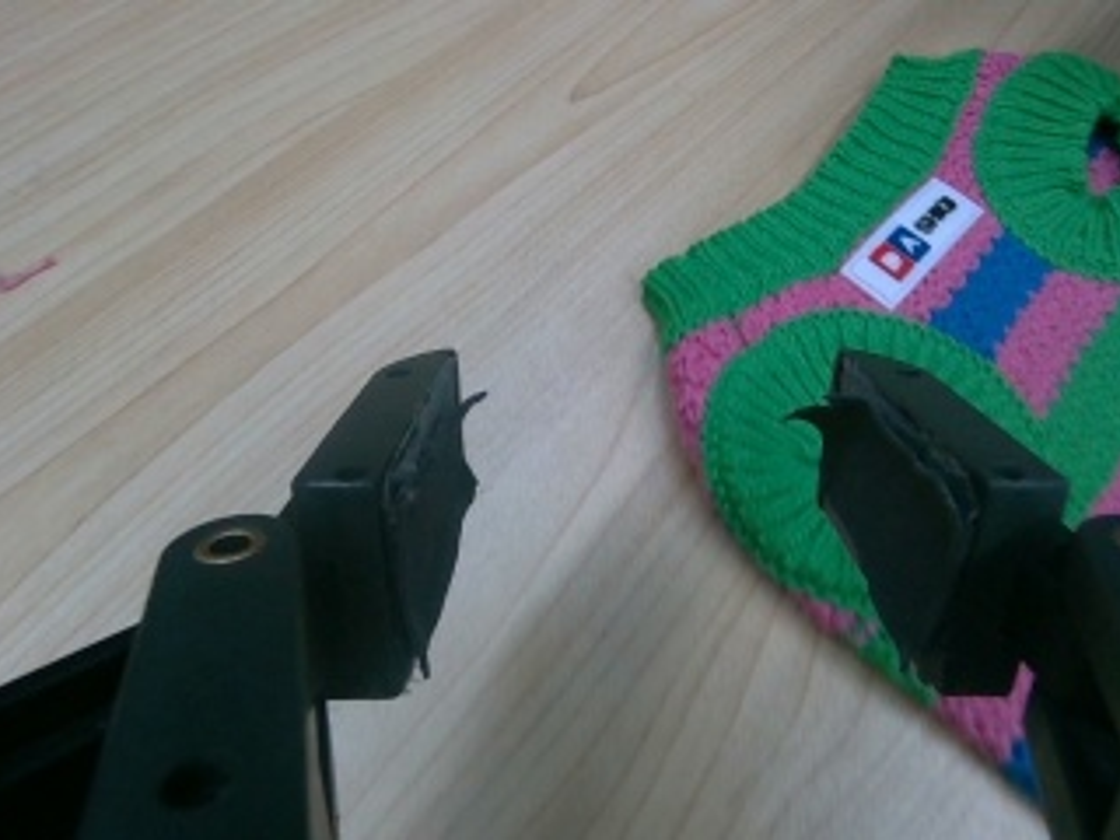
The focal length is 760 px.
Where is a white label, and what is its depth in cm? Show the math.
Location: (929, 222)
Edges: (886, 217), (937, 265)
Size in pixels = √((937 − 886)² + (265 − 217)²) = 70 px
Physical size ≈ 1.6 cm
Distance from the camera = focal length × physical size / size in pixels = 760 × 1.6 / 70 = 17.4 cm
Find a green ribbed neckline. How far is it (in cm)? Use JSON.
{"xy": [789, 243], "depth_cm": 17.3}
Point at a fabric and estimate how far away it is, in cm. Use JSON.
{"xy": [1118, 309], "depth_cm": 16.4}
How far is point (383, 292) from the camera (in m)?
0.17
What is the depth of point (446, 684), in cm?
12.9
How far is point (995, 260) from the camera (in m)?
0.17
